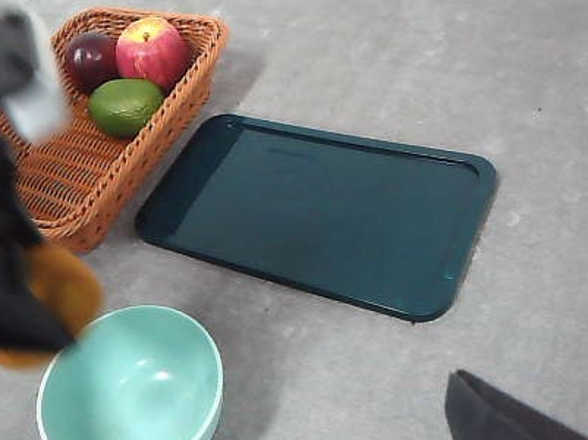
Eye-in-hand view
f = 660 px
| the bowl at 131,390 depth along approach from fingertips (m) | 0.288 |
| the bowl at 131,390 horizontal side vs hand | left |
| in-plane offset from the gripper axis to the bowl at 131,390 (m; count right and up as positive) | [-0.050, -0.198] |
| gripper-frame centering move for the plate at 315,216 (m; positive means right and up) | [0.092, -0.108] |
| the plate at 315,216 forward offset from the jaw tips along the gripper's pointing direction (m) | 0.399 |
